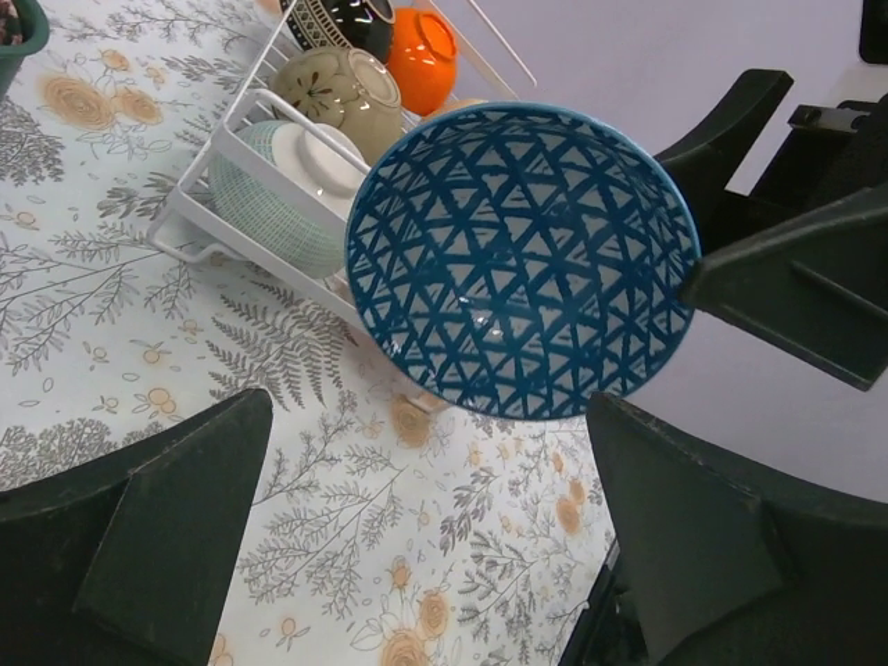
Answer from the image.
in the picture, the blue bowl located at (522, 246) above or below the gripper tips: above
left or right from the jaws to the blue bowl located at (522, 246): right
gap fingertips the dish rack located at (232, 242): 22 cm
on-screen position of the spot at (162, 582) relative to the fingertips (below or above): below
